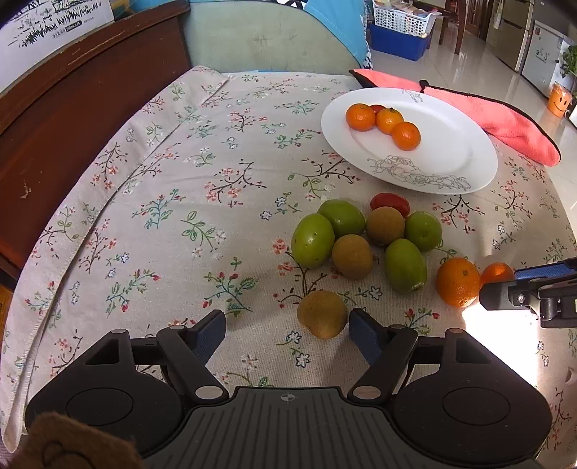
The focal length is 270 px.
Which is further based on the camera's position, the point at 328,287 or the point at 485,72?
the point at 485,72

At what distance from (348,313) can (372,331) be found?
0.183 ft

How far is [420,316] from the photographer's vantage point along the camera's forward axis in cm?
16.1

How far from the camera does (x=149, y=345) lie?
0.084 metres

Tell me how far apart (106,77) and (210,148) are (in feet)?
0.585

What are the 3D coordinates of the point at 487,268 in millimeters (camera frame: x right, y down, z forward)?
(141, 14, 154)

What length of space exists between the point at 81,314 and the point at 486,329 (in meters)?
0.319

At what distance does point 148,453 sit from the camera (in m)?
0.037

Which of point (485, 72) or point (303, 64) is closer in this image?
point (303, 64)

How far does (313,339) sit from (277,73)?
42.4 cm

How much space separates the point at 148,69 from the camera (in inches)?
11.46

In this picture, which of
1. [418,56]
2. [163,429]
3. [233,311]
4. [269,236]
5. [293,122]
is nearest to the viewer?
[163,429]

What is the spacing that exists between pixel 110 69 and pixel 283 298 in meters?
0.340

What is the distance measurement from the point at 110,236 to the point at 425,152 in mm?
328

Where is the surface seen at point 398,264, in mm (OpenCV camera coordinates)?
(68, 9, 160)

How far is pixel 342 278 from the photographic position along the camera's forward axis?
180 millimetres

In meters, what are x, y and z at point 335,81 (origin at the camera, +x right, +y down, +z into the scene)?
(0.074, -0.267, 0.364)

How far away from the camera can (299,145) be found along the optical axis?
26.3cm

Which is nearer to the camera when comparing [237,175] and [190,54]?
[237,175]

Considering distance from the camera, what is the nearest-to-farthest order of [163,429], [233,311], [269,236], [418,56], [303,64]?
[163,429] → [233,311] → [269,236] → [303,64] → [418,56]

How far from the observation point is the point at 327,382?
14.5cm

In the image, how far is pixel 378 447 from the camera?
42mm

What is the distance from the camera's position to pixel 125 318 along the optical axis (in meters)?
0.172
